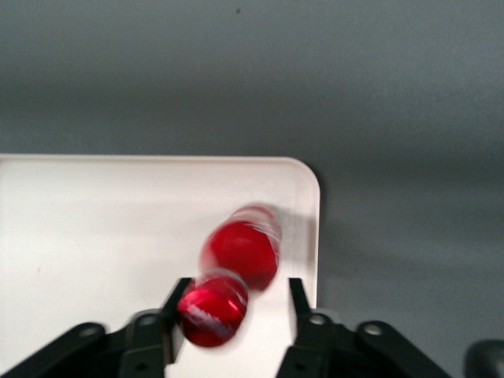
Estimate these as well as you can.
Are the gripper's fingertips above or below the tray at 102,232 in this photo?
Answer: In the photo, the gripper's fingertips are below the tray at 102,232.
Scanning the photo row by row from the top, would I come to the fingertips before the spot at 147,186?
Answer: No.
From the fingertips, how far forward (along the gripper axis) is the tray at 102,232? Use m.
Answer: Still 0.170 m.
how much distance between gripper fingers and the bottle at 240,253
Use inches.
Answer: About 0.8 in straight-line.
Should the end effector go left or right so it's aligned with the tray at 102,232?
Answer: Pretty sure it's left.
